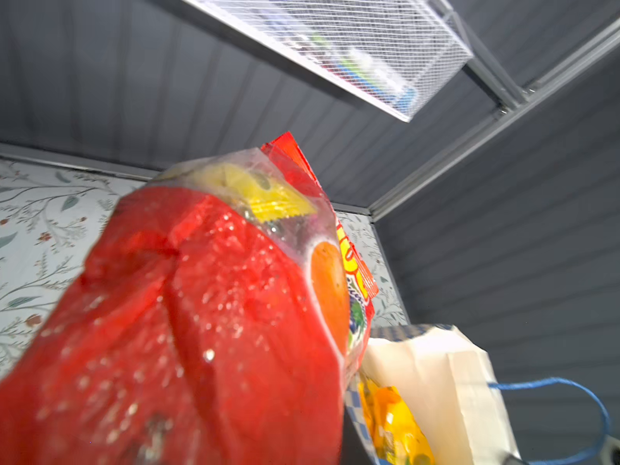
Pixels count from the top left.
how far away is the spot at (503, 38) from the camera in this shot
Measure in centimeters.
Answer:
48.9 centimetres
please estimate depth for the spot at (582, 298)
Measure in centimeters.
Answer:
55.2 centimetres
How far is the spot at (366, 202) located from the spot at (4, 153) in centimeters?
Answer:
85.3 centimetres
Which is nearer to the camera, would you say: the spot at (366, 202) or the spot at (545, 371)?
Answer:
The spot at (545, 371)
